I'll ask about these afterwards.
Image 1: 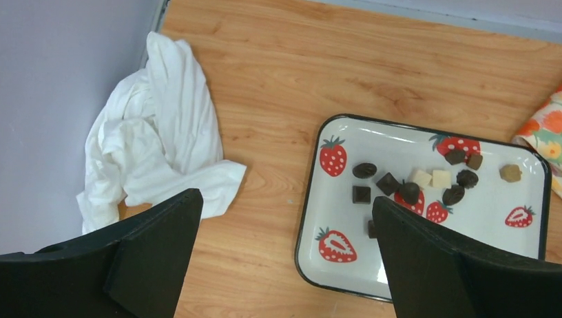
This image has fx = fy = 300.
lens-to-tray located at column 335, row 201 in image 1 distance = 46.1 cm
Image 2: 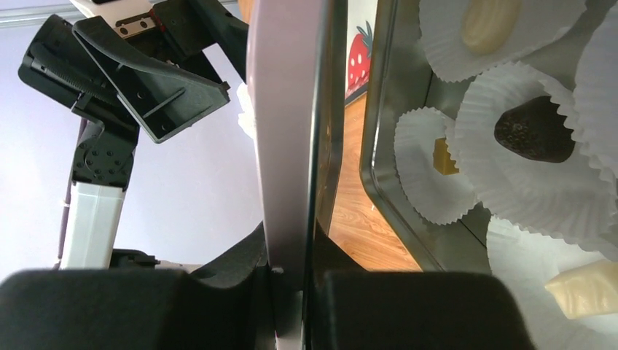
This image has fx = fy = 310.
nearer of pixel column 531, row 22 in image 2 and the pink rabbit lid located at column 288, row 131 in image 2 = the pink rabbit lid located at column 288, row 131 in image 2
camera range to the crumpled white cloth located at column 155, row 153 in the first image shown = 44.5 cm
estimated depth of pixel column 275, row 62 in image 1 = 51.2 cm
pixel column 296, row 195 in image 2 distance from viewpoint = 7.3 cm
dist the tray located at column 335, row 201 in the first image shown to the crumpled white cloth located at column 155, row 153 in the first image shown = 28.1 cm
